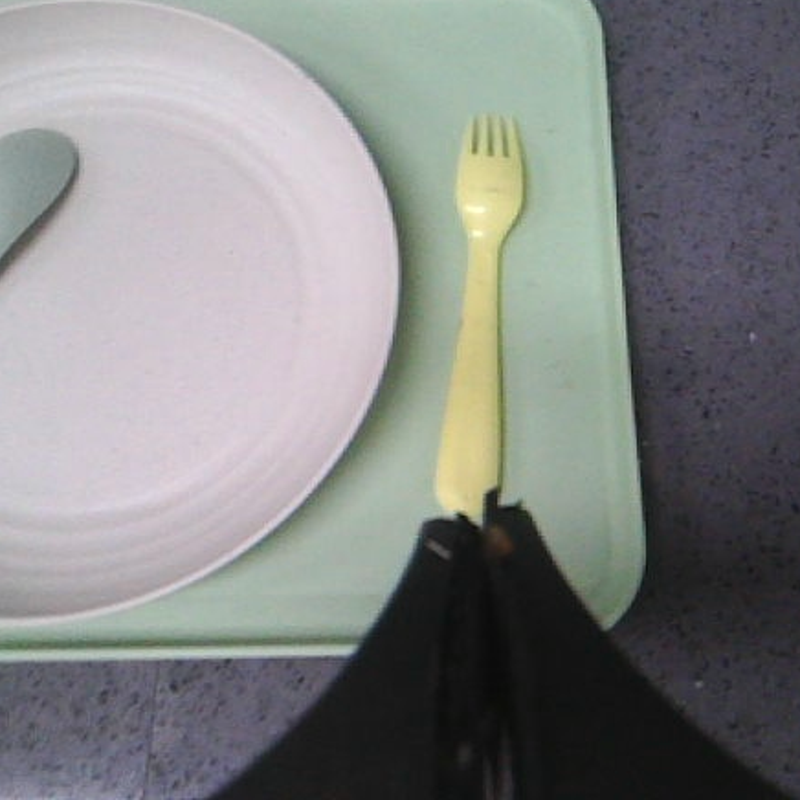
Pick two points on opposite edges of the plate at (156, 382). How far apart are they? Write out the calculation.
Actual span ~ 21.6 cm
Opposite edges: (139, 2), (139, 600)
Span in the image = 600 - 2 = 598 px
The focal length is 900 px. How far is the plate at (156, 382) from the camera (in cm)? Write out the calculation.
Distance from the camera = focal length * actual span / span in the image = 900 * 21.6 / 598 = 32.5 cm
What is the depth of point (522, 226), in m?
0.35
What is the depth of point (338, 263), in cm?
33.9
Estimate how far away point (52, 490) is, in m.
0.31
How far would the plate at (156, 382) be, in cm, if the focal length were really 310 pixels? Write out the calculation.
Distance from the camera = focal length * actual span / span in the image = 310 * 21.6 / 598 = 11.2 cm
